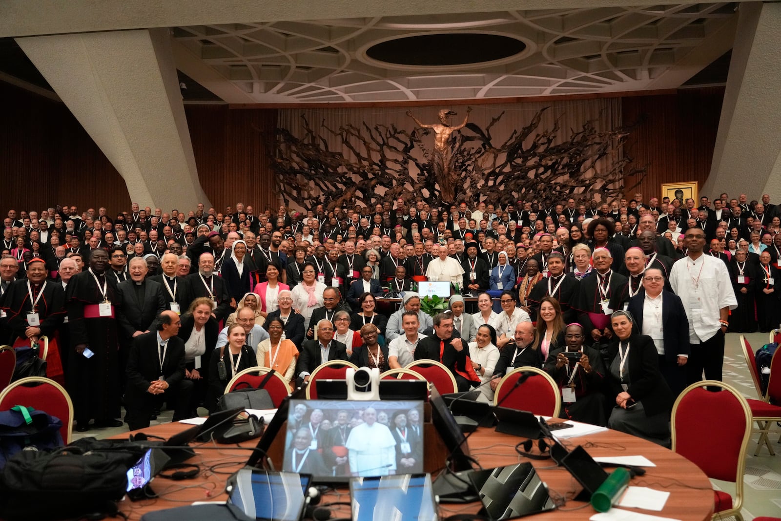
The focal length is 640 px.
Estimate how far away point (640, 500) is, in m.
2.182
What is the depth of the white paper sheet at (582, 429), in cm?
316.2
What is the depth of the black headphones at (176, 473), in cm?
244.1
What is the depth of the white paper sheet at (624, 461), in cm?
260.7
